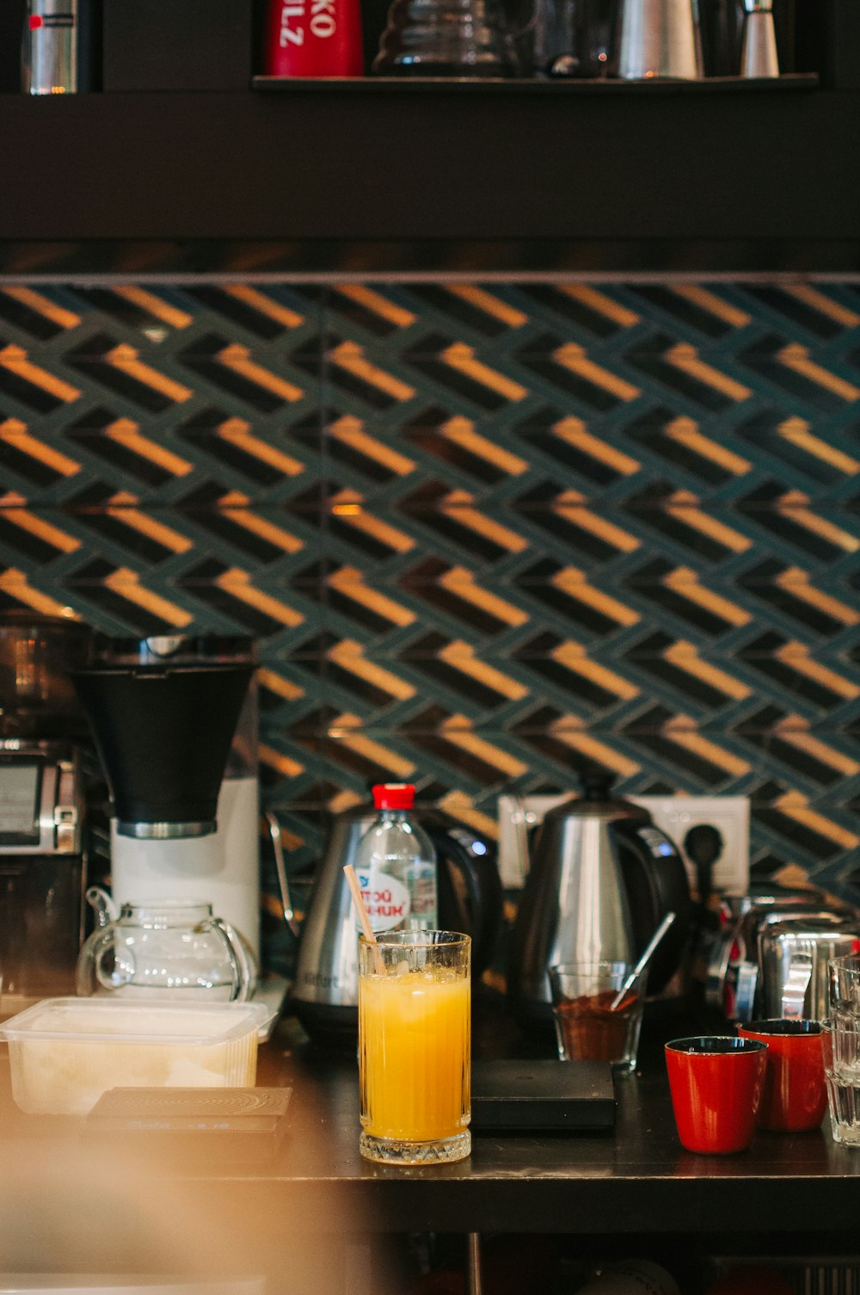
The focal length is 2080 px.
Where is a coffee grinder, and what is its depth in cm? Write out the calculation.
Pixel: (179, 769)
Edge pixels: (156, 638), (256, 956)
Apparent size = sqrt((256 - 156)**2 + (956 - 638)**2) = 333 px
Actual size ~ 27.7 cm
Distance from the camera = focal length * actual size / apparent size = 2080 * 27.7 / 333 = 173.0 cm
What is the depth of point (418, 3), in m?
1.765
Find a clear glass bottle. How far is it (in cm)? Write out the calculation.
Pixel: (398, 864)
Edge pixels: (389, 782), (403, 930)
Apparent size = sqrt((403 - 389)**2 + (930 - 782)**2) = 149 px
Actual size ~ 12.2 cm
Distance from the camera = focal length * actual size / apparent size = 2080 * 12.2 / 149 = 170.3 cm
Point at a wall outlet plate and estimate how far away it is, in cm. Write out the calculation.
Pixel: (662, 816)
Edge pixels: (499, 829), (747, 836)
Apparent size = sqrt((747 - 499)**2 + (836 - 829)**2) = 248 px
Actual size ~ 23.4 cm
Distance from the camera = focal length * actual size / apparent size = 2080 * 23.4 / 248 = 196.3 cm
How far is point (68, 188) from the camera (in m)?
1.690
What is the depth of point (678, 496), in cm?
198.2
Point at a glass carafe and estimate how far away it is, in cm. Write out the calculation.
Pixel: (166, 954)
Edge pixels: (81, 951), (254, 959)
Apparent size = sqrt((254 - 81)**2 + (959 - 951)**2) = 173 px
Actual size ~ 14.0 cm
Distance from the camera = focal length * actual size / apparent size = 2080 * 14.0 / 173 = 168.3 cm
